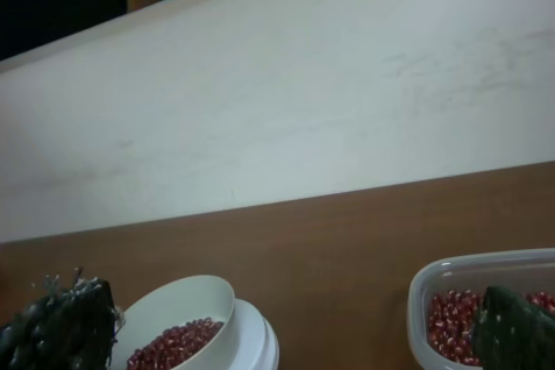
From the fingertips, how far forward (along the gripper axis) is the tub @ (536,279)? A rough figure will do.
Answer:
16 cm
I'm aiming for the bowl @ (183,314): left or right from here?
Answer:
Left
How far left or right should I steer the arm to line up with the tub @ (536,279)? A rough figure will do.
Answer:
Right by 19 cm
the depth at the bowl @ (183,314)? A rough figure will do.
Answer:
38 cm
Vertical offset of the bowl @ (183,314) w.r.t. gripper axis, end-effector frame. A rough figure will do.
Answer:
Down by 22 cm
